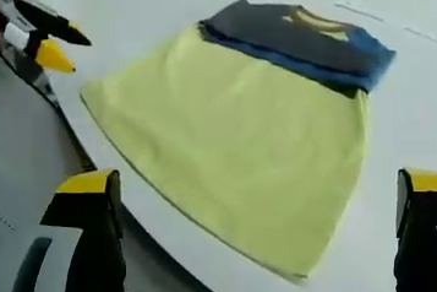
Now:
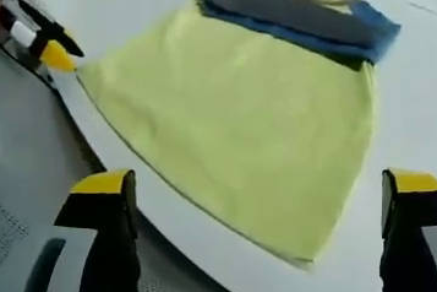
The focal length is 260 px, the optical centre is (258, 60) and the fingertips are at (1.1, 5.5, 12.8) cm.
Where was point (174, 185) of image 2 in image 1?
[176, 205]
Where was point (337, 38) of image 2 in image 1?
[332, 66]
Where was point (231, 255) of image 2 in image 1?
[230, 270]
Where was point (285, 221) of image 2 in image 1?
[281, 240]
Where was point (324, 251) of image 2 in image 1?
[317, 267]
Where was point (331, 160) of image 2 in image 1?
[324, 184]
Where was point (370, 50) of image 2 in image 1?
[364, 79]
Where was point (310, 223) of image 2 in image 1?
[304, 242]
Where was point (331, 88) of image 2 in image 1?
[326, 116]
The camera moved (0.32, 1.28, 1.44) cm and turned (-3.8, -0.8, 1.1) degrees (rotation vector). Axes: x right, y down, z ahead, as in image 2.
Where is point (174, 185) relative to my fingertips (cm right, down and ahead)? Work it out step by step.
In image 1: (176, 205)
Lens distortion: too large to triangulate
Depth by eye ≈ 20.0 cm
Right of the camera ≈ -7.3 cm
Down from the camera ≈ 10.9 cm
From the fingertips = (right, down, depth) − fingertips = (-7.3, 10.9, 20.0) − (1.1, 5.5, 12.8) = (-8.4, 5.4, 7.2) cm
Between the fingers? no
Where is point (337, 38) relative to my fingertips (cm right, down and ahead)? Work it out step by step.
In image 1: (332, 66)
Lens distortion: small
Without the rotation = (332, 66) rotated by (3.8, 0.8, -1.1) degrees = (336, 47)
Shift in y = 47 − 38 = 9 px, too small to triangulate
Depth by eye ≈ 35.5 cm
Right of the camera ≈ 11.1 cm
Down from the camera ≈ -3.1 cm
From the fingertips = (right, down, depth) − fingertips = (11.1, -3.1, 35.5) − (1.1, 5.5, 12.8) = (10.0, -8.6, 22.7) cm
Between the fingers? no
